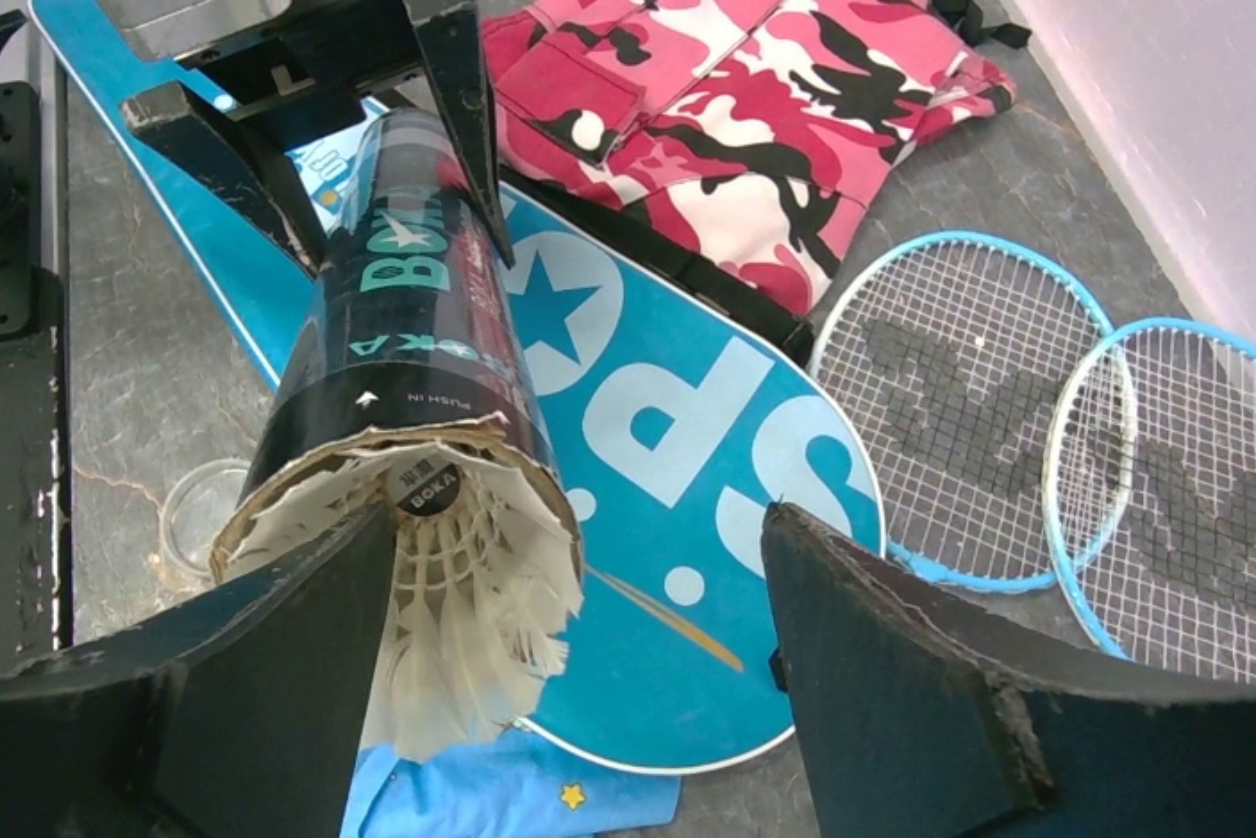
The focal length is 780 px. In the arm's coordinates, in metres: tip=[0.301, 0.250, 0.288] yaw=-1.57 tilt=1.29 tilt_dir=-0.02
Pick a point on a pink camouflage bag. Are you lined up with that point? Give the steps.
Pink camouflage bag: at (719, 115)
Spot straight below the gripper: (577, 518)
Gap right in the picture ≈ 0.104 m
Gap up in the picture ≈ 0.343 m
Picture right, in the arm's axes = (cos(yaw), sin(yaw)) = (cos(-1.57), sin(-1.57)) = (0.001, -1.000)
Picture up, in the arm's axes = (-sin(yaw), cos(yaw)) = (1.000, 0.001)
Move = gap right × picture right + gap up × picture up = 0.104 × (0.001, -1.000) + 0.343 × (1.000, 0.001) = (0.343, -0.104) m
Goal = tip + move = (0.301, 0.250) + (0.343, -0.104) = (0.644, 0.146) m
Length of the move = √(0.343² + (-0.104)²) = 0.358 m
Lined up (within 0.02 m)? 0.358 ≥ 0.02, so no
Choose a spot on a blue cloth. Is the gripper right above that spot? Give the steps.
Blue cloth: at (502, 794)
Spot straight below the gripper: (577, 518)
Gap right in the picture ≈ -0.020 m
Gap up in the picture ≈ -0.060 m
Picture right, in the arm's axes = (cos(yaw), sin(yaw)) = (cos(-1.57), sin(-1.57)) = (0.001, -1.000)
Picture up, in the arm's axes = (-sin(yaw), cos(yaw)) = (1.000, 0.001)
Move = gap right × picture right + gap up × picture up = -0.020 × (0.001, -1.000) + (-0.060) × (1.000, 0.001) = (-0.060, 0.020) m
Goal = tip + move = (0.301, 0.250) + (-0.060, 0.020) = (0.241, 0.270) m
Length of the move = √((-0.060)² + 0.020²) = 0.063 m
Lined up (within 0.02 m)? 0.063 ≥ 0.02, so no
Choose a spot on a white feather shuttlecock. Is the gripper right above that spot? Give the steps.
White feather shuttlecock: at (486, 597)
Spot straight below the gripper: (577, 518)
Gap right in the picture ≈ -0.018 m
Gap up in the picture ≈ -0.011 m
Picture right, in the arm's axes = (cos(yaw), sin(yaw)) = (cos(-1.57), sin(-1.57)) = (0.001, -1.000)
Picture up, in the arm's axes = (-sin(yaw), cos(yaw)) = (1.000, 0.001)
Move = gap right × picture right + gap up × picture up = -0.018 × (0.001, -1.000) + (-0.011) × (1.000, 0.001) = (-0.011, 0.018) m
Goal = tip + move = (0.301, 0.250) + (-0.011, 0.018) = (0.290, 0.268) m
Length of the move = √((-0.011)² + 0.018²) = 0.021 m
Lined up (within 0.02 m)? 0.021 ≥ 0.02, so no
